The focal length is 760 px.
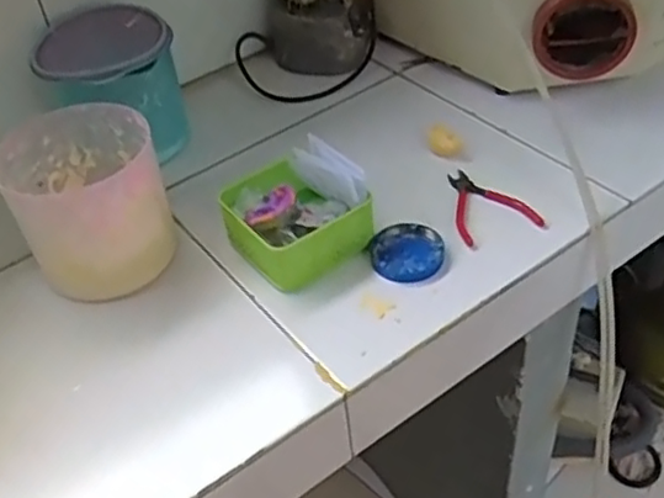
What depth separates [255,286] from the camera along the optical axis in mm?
808

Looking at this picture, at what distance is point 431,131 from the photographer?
931mm

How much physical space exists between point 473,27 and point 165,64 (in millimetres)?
393

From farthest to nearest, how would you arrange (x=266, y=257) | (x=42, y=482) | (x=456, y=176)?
1. (x=456, y=176)
2. (x=266, y=257)
3. (x=42, y=482)

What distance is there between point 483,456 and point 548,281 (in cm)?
29.2

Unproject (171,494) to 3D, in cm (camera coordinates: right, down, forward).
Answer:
(-14.9, 22.9, 70.6)

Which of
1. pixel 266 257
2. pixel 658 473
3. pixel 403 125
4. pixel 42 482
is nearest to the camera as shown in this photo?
pixel 42 482

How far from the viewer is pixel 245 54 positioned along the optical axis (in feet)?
3.722

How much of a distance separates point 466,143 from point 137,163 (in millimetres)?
403

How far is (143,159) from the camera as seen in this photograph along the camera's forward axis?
772 mm

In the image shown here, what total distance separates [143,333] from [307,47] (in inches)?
19.01

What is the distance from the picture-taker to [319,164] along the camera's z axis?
825 mm

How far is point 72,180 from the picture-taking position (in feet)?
2.866

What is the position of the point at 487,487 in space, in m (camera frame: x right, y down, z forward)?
(0.217, 0.334, 1.071)

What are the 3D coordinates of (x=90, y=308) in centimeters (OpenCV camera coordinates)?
(-25.6, 6.3, 80.2)

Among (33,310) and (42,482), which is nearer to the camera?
(42,482)

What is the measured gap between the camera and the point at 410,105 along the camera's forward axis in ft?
3.431

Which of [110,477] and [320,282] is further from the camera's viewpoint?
[320,282]

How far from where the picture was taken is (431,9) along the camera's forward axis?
1.031 meters

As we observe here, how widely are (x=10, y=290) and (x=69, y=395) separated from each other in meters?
0.159

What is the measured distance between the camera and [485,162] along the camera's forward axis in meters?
0.917

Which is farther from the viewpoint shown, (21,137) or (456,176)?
(456,176)

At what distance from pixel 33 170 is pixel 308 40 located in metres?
0.420
